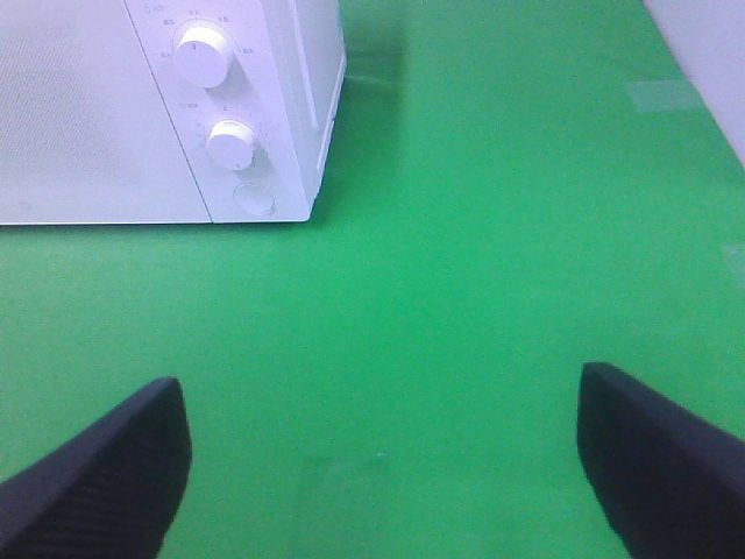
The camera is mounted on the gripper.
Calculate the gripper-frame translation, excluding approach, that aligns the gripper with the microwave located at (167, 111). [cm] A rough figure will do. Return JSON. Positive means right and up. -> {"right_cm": -15, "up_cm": 2}
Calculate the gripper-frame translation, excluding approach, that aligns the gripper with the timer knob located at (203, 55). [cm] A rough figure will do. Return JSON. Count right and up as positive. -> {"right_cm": -11, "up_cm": 6}
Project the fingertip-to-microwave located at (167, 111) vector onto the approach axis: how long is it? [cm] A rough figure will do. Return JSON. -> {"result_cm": 36}
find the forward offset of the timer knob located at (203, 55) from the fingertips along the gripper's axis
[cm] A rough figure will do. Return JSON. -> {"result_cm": 32}
